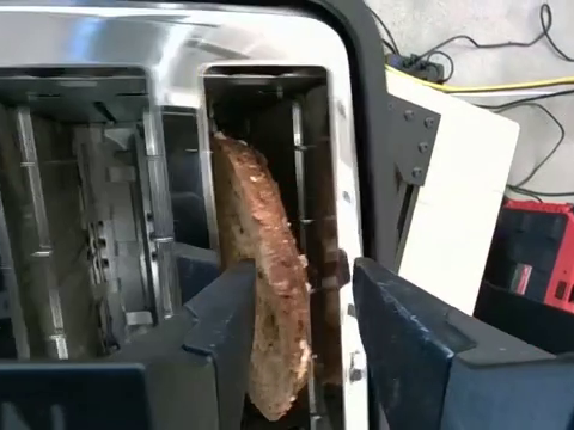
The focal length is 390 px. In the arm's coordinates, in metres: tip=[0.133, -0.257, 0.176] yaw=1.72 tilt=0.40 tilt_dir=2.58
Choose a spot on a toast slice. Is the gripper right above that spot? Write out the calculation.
Toast slice: at (269, 287)
Going straight down, the gripper lands at: (311, 279)
Offset right in the image: about -0.013 m
Offset up in the image: about -0.001 m
Image right, in the arm's axes = (cos(yaw), sin(yaw)) = (cos(1.72), sin(1.72)) = (-0.149, 0.989)
Image up, in the arm's axes = (-sin(yaw), cos(yaw)) = (-0.989, -0.149)
Move = offset right * image right + offset up * image up = -0.013 * (-0.149, 0.989) + (-0.001) * (-0.989, -0.149) = (0.003, -0.013) m
New position = tip + move = (0.133, -0.257) + (0.003, -0.013) = (0.136, -0.270) m
Length of the move = sqrt(0.003^2 + (-0.013)^2) = 0.013 m
Lined up (within 0.02 m)? 0.013 < 0.02, so yes
